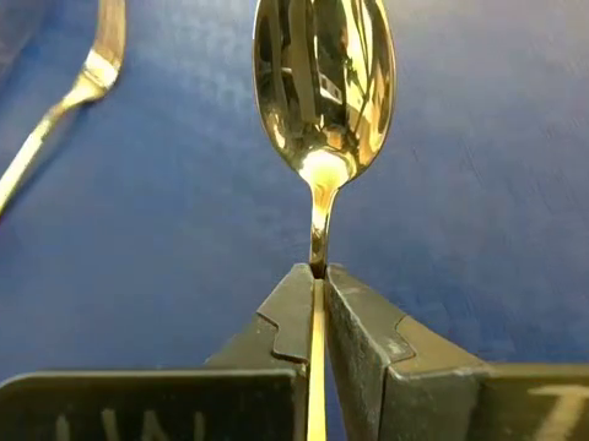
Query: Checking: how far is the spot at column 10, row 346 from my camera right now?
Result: Roughly 0.205 m from the viewpoint.
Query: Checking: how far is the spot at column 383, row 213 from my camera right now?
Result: Roughly 0.161 m from the viewpoint.
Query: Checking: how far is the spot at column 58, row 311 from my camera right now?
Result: Roughly 0.200 m from the viewpoint.
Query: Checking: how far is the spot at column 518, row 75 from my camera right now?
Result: Roughly 0.158 m from the viewpoint.
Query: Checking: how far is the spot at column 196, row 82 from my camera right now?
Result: Roughly 0.210 m from the viewpoint.
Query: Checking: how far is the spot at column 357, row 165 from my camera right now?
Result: Roughly 0.105 m from the viewpoint.
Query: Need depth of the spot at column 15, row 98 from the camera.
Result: That's 0.252 m.
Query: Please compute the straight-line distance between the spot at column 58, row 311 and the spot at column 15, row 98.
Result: ~0.148 m
